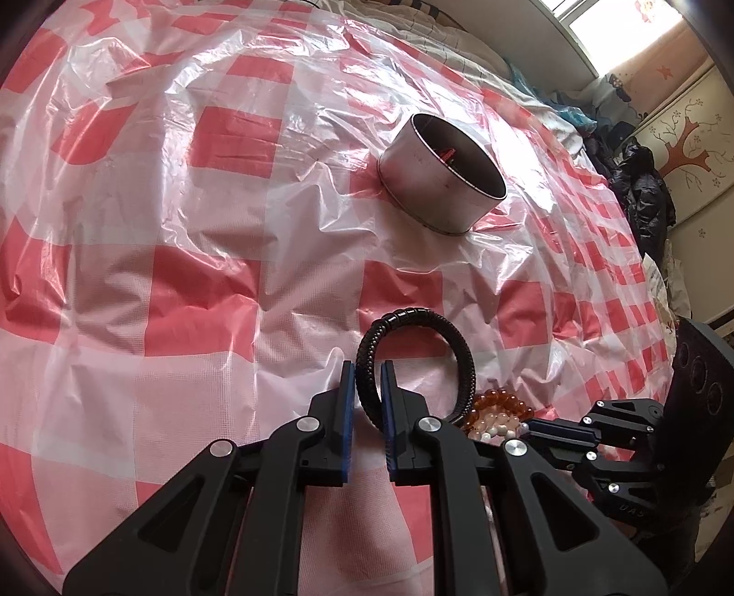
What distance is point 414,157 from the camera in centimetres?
17.2

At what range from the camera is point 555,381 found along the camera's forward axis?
0.651 ft

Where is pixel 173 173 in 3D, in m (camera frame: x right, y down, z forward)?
(-0.103, -0.068, 0.115)

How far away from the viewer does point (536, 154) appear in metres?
0.464

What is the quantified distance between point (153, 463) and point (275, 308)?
0.093 m

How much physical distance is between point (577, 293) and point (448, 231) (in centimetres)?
24.9

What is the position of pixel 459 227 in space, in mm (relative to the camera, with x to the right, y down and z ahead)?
(72, -55, 203)

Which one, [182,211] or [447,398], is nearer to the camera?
[182,211]

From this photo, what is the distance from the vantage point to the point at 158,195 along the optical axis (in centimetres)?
10.8

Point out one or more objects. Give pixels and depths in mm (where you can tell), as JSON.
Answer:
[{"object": "red-and-white checked plastic sheet", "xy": [202, 284], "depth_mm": 118}, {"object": "black braided bracelet", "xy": [415, 358]}]

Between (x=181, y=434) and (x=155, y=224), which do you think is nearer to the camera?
(x=181, y=434)

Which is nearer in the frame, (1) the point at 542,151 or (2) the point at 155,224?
(2) the point at 155,224

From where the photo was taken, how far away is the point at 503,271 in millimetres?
206

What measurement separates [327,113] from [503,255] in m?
0.184

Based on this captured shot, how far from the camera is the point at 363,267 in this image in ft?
0.506

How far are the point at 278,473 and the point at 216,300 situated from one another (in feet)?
0.302

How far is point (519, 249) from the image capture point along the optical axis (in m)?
0.225

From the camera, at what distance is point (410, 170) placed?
7.04 inches
